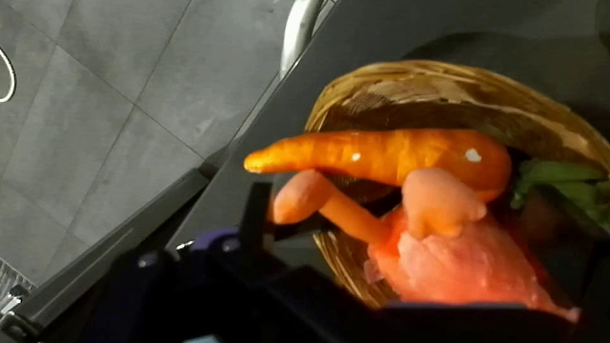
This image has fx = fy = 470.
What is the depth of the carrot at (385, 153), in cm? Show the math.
Physical size ≈ 12.4 cm
Edges: (279, 140), (510, 170)
Apparent size = √((510 - 279)² + (170 - 140)²) = 233 px
Depth = focal length × physical size / apparent size = 470 × 12.4 / 233 = 25.0 cm
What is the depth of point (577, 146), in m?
0.24
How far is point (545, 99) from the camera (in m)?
0.23
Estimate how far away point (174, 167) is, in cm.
146.3
